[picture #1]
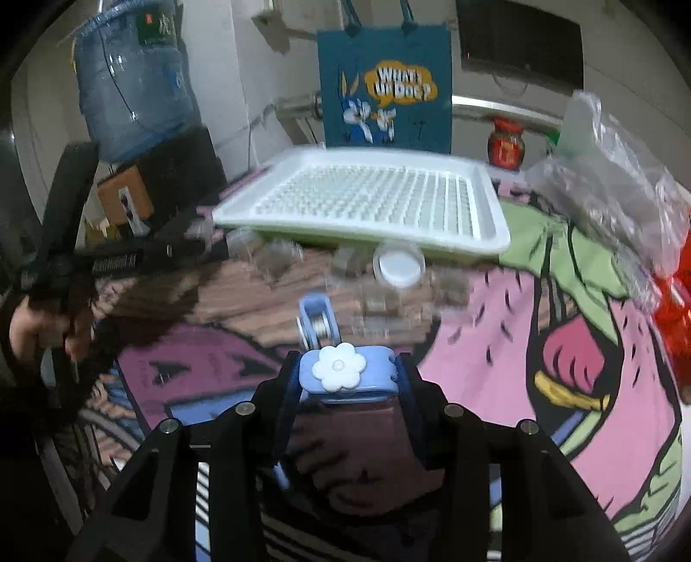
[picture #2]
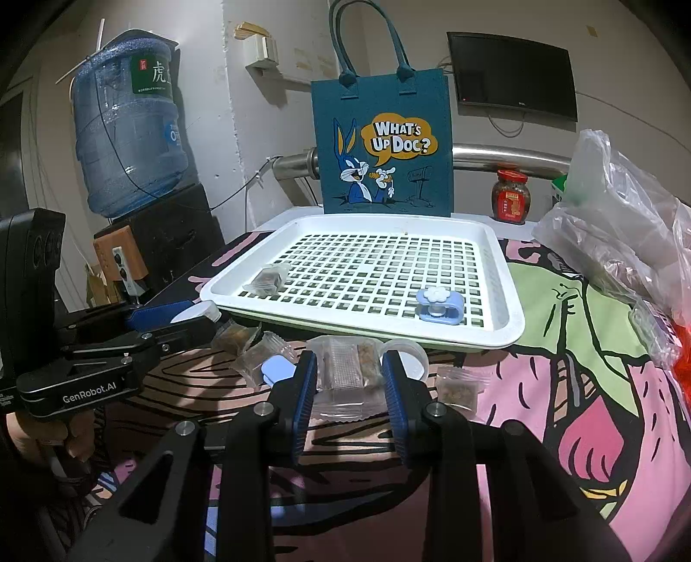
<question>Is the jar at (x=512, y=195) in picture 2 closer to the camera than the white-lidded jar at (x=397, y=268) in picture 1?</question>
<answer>nope</answer>
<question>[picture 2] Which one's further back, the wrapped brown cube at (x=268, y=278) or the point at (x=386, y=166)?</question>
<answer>the point at (x=386, y=166)</answer>
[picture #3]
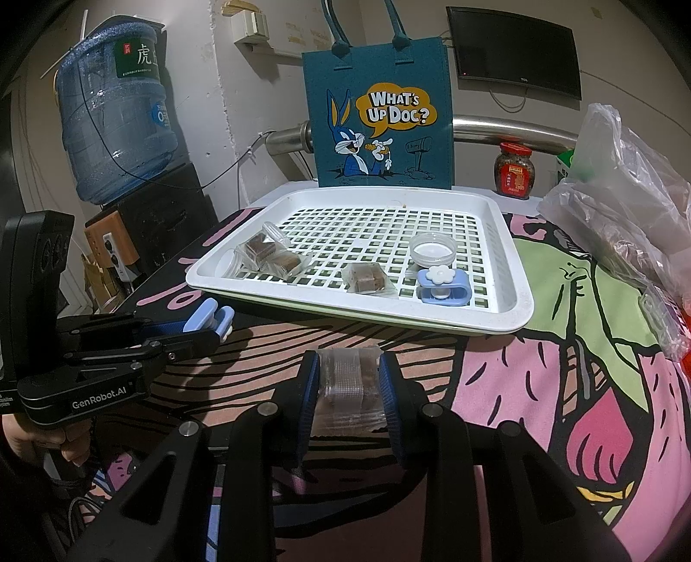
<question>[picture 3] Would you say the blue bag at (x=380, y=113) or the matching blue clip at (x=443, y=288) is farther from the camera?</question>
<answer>the blue bag</answer>
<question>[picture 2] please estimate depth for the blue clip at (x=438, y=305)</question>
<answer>204 millimeters</answer>
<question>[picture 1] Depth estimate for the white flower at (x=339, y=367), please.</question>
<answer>102 millimeters</answer>
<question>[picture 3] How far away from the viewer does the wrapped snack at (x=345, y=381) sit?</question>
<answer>113 millimeters</answer>
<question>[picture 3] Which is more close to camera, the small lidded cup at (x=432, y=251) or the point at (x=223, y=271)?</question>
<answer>the small lidded cup at (x=432, y=251)</answer>
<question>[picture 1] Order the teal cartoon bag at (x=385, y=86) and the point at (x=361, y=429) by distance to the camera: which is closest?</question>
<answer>the point at (x=361, y=429)</answer>
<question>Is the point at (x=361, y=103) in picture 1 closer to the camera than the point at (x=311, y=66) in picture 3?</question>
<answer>nope</answer>
